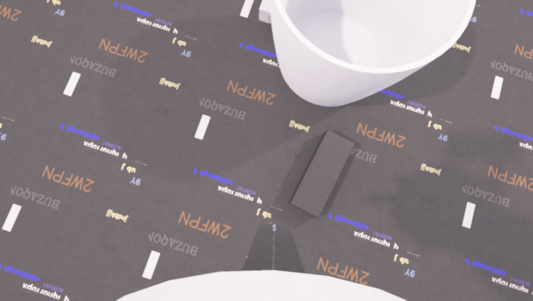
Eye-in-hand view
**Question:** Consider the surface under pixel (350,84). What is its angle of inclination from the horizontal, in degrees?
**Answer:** 86

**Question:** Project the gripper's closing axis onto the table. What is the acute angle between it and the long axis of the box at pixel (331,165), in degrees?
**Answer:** 64

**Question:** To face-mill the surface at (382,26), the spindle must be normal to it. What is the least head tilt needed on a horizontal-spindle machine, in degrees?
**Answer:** 10

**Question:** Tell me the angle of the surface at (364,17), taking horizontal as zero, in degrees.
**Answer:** 80

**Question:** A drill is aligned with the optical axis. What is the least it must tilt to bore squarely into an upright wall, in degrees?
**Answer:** 82

